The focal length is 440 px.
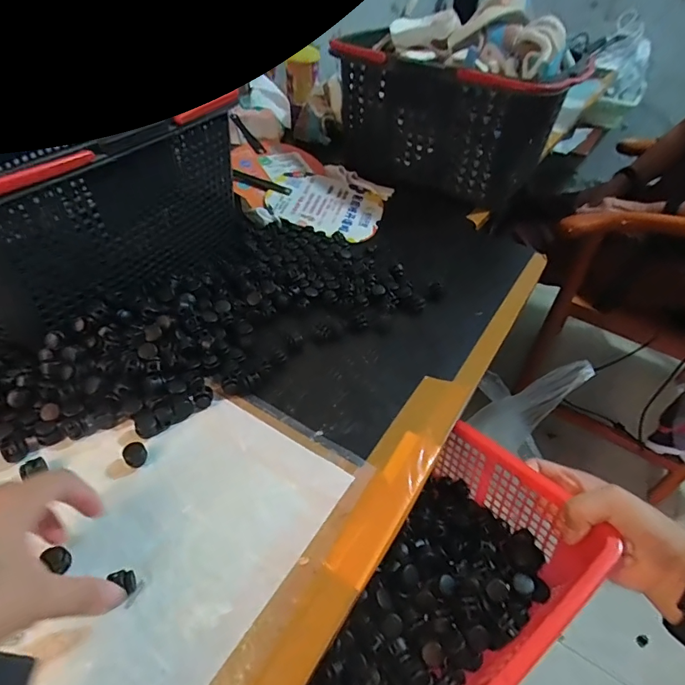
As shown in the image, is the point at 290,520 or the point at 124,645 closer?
the point at 124,645

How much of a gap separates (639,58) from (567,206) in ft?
2.456

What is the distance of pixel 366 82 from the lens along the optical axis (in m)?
0.654

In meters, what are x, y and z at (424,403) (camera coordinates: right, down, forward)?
(0.076, 0.056, 0.406)

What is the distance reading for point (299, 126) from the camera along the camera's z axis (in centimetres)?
80.1

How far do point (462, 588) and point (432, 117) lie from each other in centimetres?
58.8

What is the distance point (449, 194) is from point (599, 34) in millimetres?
1261

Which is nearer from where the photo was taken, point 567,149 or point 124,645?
point 124,645

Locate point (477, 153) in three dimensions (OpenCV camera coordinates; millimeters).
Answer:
(192, -268, 630)

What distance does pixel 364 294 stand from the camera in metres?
0.495

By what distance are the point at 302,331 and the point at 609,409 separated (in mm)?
1053

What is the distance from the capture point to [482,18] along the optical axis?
57.3cm

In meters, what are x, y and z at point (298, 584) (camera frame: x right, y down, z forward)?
(-0.029, 0.160, 0.291)

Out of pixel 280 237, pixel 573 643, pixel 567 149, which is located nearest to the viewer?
pixel 280 237

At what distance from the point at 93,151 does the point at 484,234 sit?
0.502 metres

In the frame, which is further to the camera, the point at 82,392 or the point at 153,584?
the point at 82,392

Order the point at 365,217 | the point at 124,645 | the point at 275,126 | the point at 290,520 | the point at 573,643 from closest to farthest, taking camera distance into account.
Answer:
the point at 124,645
the point at 290,520
the point at 365,217
the point at 275,126
the point at 573,643

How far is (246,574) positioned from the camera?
293mm

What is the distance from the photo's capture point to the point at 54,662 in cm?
25.3

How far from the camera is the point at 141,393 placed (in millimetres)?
373

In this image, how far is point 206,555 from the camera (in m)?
0.300

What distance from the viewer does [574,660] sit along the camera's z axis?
901 mm

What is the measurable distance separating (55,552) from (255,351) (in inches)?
8.49
